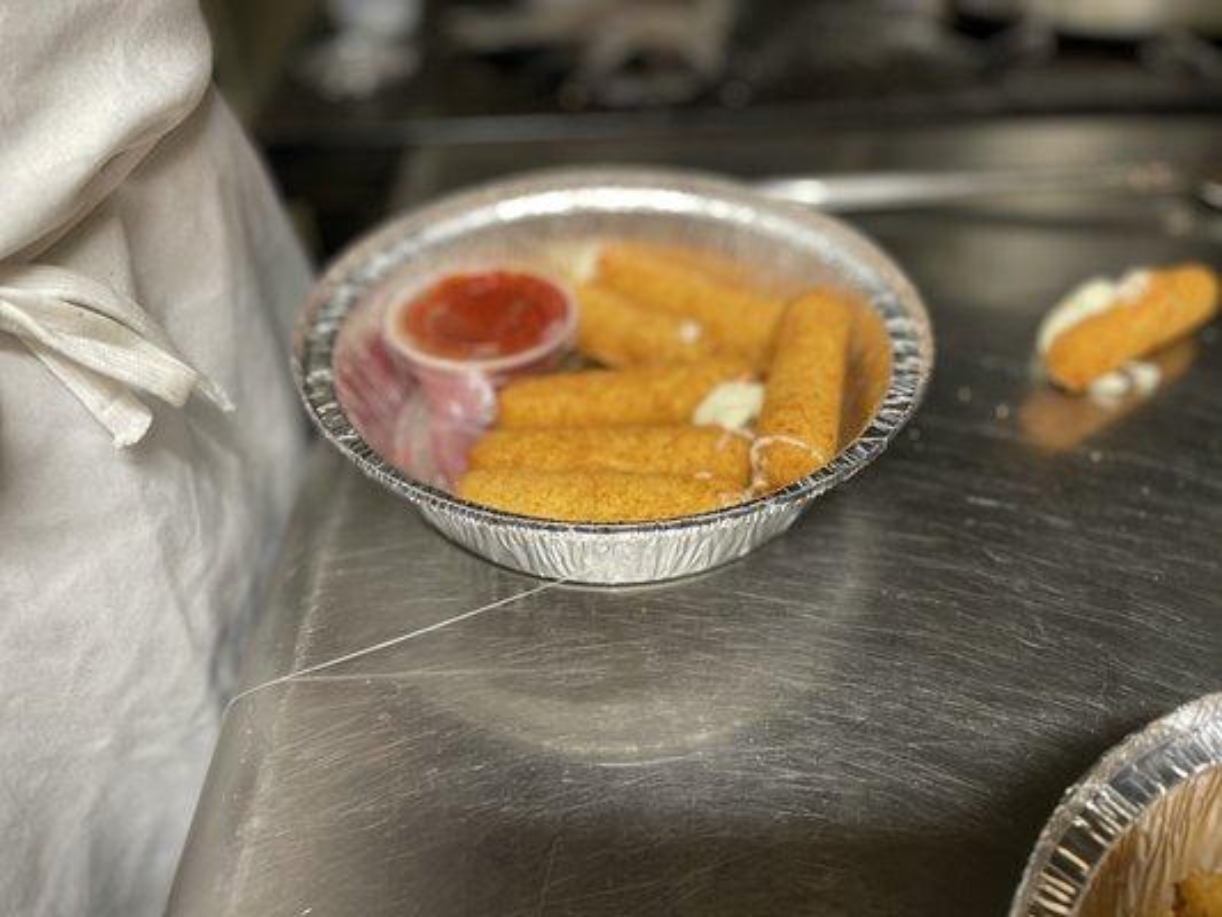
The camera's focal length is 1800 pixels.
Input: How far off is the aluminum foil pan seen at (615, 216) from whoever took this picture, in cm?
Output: It's 57.6 cm away.
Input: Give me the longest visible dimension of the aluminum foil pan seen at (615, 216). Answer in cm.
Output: Maybe 19.0 cm.
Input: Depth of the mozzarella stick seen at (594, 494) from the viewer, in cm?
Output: The mozzarella stick seen at (594, 494) sits about 46.7 cm away.
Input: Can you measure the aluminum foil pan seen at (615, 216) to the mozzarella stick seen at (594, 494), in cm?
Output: Roughly 14.0 cm.
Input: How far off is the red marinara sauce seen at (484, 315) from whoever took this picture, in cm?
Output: 52.9 cm or so.
